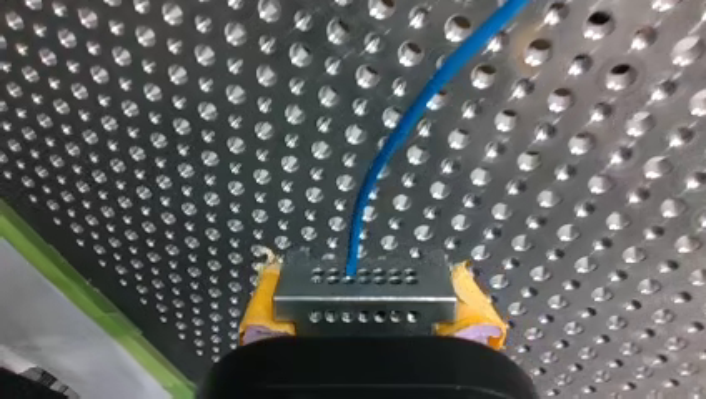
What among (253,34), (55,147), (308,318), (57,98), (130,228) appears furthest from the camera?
(130,228)

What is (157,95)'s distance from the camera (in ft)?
0.780

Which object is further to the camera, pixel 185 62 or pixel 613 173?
pixel 185 62

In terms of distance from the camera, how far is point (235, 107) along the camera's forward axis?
227 mm

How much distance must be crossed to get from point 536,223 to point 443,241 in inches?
1.73

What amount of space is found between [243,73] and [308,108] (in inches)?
1.23

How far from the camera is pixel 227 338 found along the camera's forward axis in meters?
0.364

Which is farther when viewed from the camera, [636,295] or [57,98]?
[57,98]

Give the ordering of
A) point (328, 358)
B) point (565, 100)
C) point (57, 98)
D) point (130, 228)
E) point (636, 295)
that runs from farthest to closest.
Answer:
1. point (130, 228)
2. point (57, 98)
3. point (636, 295)
4. point (565, 100)
5. point (328, 358)

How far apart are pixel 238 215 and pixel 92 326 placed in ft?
0.785

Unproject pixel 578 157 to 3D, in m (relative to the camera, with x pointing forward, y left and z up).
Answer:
(0.193, -0.085, 0.022)

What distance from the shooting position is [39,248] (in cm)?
36.5

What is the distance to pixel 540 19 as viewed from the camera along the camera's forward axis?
166mm

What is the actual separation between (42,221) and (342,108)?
24.8 cm

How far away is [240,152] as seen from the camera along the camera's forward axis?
244 millimetres

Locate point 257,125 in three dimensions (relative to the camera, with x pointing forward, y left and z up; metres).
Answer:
(0.231, 0.045, 0.041)

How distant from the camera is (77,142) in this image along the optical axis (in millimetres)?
277

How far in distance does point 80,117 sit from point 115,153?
0.97 inches

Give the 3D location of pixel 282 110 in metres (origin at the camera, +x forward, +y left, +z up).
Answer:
(0.221, 0.032, 0.045)

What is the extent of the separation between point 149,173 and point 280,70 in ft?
0.368

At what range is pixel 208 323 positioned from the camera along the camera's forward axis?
35.8 centimetres

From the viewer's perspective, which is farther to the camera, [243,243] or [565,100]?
[243,243]

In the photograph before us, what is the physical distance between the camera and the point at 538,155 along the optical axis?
197 millimetres
